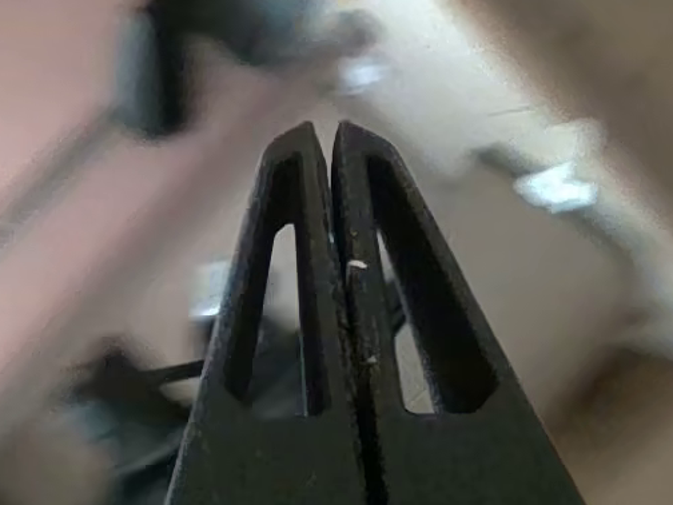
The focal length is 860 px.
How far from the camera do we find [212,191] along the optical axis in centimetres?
130.3

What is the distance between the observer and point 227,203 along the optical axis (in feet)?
4.302

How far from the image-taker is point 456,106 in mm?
1037

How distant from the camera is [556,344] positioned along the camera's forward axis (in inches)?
37.52

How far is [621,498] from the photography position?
3.368 ft

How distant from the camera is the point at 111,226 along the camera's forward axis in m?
1.290

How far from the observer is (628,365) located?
1.162 metres

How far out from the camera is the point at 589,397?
1.164 m
